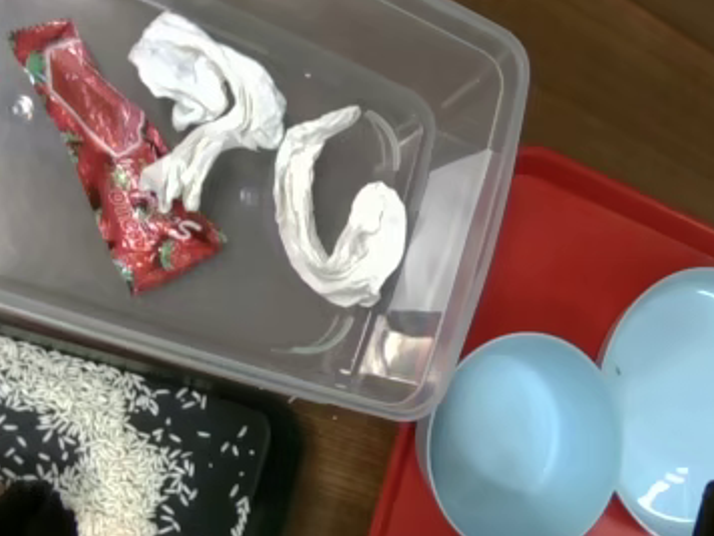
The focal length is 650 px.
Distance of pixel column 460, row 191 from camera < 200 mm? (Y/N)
N

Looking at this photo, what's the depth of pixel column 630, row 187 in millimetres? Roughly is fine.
418 mm

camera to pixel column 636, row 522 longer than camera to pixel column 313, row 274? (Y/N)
Y

